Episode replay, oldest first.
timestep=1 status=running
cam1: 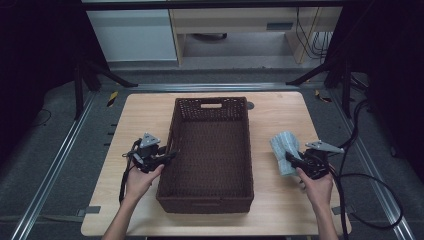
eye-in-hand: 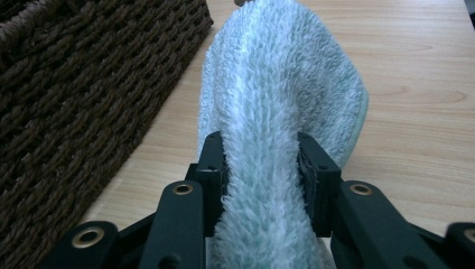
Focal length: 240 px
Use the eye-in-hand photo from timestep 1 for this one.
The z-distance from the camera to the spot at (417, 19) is 26.4 centimetres.
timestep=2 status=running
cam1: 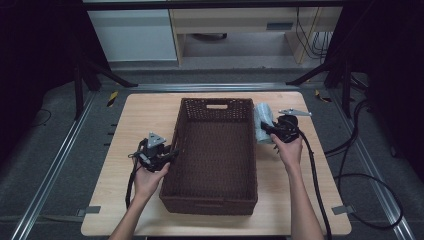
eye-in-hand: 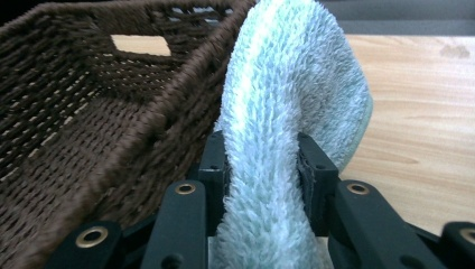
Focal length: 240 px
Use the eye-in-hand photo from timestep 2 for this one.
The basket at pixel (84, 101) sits 32.3 centimetres from the camera.
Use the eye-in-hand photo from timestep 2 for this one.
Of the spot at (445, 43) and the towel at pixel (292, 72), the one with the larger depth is the spot at (445, 43).
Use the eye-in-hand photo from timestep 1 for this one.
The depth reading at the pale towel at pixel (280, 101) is 8.4 centimetres.
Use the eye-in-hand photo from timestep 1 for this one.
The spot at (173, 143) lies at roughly 21.9 centimetres from the camera.
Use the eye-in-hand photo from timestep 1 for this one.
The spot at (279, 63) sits 8.7 centimetres from the camera.
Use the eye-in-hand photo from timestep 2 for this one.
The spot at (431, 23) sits 116.0 centimetres from the camera.
